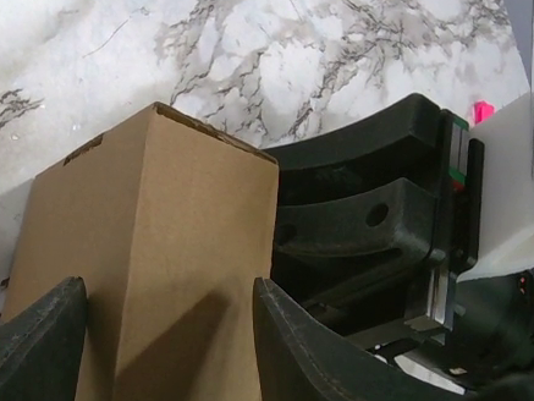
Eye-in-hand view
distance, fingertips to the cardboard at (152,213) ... 2.2 cm
